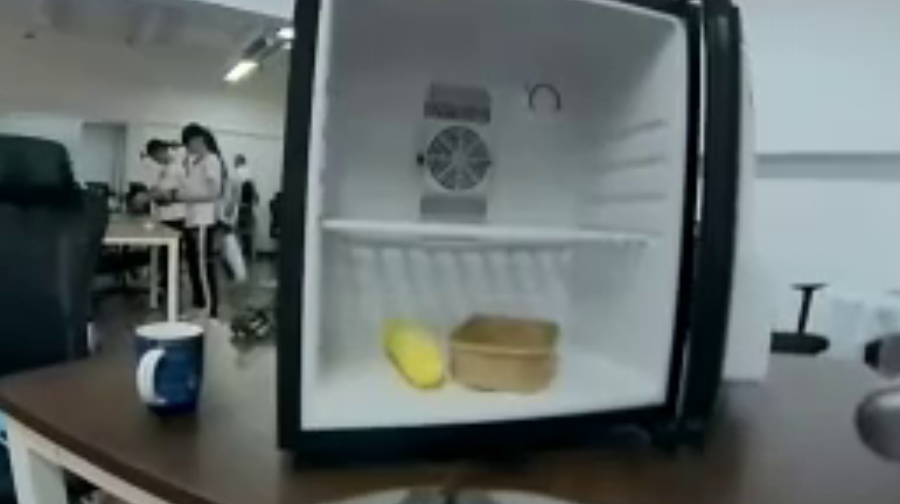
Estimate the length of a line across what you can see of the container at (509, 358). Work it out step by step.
Actual size: about 10.8 cm
Edge pixels: (450, 355), (555, 355)
Size in the image = 555 - 450 = 105 px
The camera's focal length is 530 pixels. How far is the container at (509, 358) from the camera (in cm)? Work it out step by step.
Depth = focal length * actual size / size in the image = 530 * 10.8 / 105 = 54.5 cm
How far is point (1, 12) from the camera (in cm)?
353.3
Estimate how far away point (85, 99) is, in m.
4.067
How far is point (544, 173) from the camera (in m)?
0.714
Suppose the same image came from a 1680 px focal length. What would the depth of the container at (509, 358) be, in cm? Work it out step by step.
Depth = focal length * actual size / size in the image = 1680 * 10.8 / 105 = 172.8 cm
